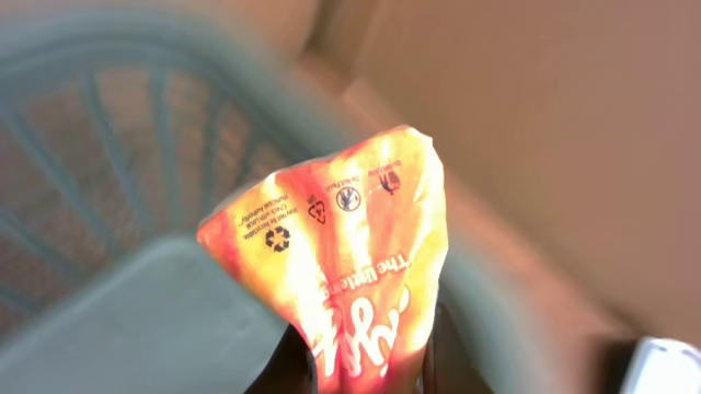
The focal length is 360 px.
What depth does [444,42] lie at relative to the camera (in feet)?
1.627

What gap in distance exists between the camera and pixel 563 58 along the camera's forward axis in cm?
40.8

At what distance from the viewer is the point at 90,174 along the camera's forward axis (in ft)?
1.166

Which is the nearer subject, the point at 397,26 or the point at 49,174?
the point at 49,174

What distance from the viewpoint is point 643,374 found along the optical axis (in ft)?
1.431

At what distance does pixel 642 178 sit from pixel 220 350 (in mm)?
521

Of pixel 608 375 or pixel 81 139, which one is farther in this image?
pixel 608 375

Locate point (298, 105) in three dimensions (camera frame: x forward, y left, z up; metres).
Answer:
(0.545, 0.082, 0.142)

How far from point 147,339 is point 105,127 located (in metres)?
0.226

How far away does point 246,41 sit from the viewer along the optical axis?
565mm

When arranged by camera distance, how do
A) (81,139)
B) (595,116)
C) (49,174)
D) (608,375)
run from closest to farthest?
(49,174), (81,139), (595,116), (608,375)

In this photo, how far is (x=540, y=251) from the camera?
568 mm

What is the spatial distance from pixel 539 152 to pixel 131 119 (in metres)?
0.522

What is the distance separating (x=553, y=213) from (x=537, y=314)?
0.497ft

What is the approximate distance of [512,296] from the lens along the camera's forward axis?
512mm

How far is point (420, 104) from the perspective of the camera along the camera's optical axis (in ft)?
1.924

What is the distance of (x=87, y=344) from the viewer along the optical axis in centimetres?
32.5

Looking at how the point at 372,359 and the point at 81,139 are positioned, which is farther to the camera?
the point at 81,139

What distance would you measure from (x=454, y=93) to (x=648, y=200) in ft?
0.936

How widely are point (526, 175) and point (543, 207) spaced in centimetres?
5.8

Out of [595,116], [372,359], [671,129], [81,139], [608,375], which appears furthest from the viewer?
[608,375]

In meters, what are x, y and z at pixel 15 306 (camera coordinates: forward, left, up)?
(0.308, 0.293, -0.095)

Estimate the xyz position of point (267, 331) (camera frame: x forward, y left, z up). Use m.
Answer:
(0.377, 0.089, -0.141)
